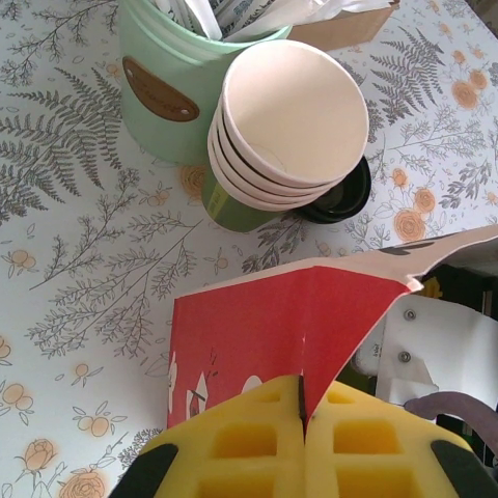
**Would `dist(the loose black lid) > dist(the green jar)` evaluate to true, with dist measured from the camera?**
Yes.

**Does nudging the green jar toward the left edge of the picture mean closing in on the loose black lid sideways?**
No.

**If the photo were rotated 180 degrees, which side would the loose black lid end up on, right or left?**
Left.

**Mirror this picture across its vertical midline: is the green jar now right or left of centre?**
Right.

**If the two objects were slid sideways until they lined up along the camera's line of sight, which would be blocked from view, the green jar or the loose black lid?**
The loose black lid.

